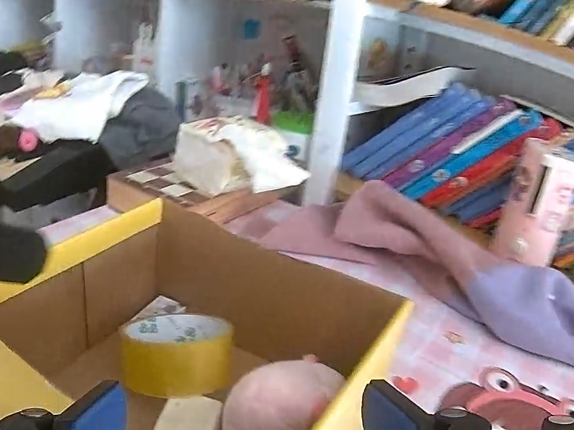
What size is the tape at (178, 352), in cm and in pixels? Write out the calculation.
Actual span ≈ 8.3 cm
Edge pixels: (121, 356), (230, 356)
Span in the image = 230 − 121 = 109 px
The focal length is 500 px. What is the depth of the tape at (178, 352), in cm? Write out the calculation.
Distance from the camera = focal length × actual span ÷ span in the image = 500 × 8.3 ÷ 109 = 38.1 cm
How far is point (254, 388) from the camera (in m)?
0.32
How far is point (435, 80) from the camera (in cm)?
58.8
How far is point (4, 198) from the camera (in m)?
0.69
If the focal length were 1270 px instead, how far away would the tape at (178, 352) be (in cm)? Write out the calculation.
Distance from the camera = focal length × actual span ÷ span in the image = 1270 × 8.3 ÷ 109 = 96.7 cm
